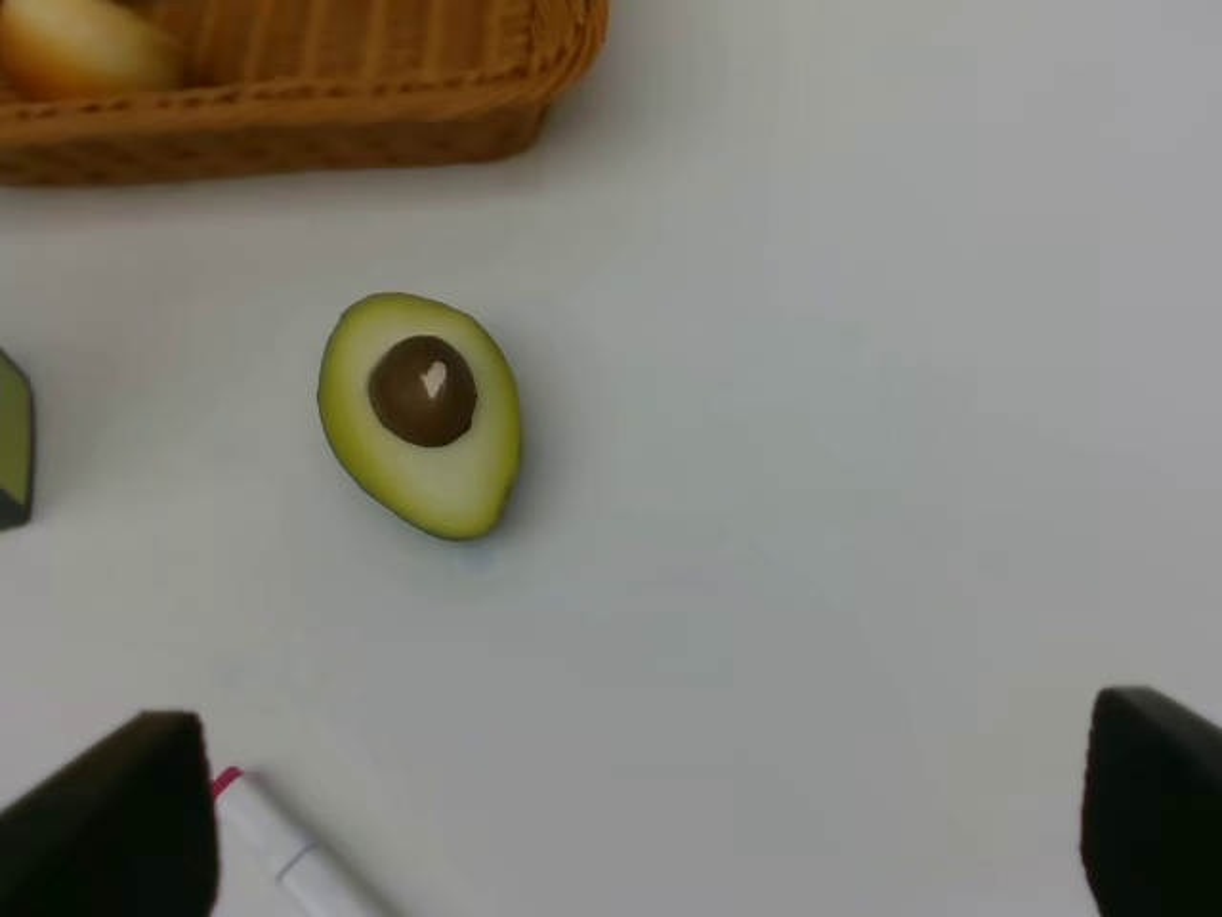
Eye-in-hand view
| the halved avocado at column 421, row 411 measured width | 0.074 m |
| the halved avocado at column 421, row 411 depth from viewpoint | 0.373 m |
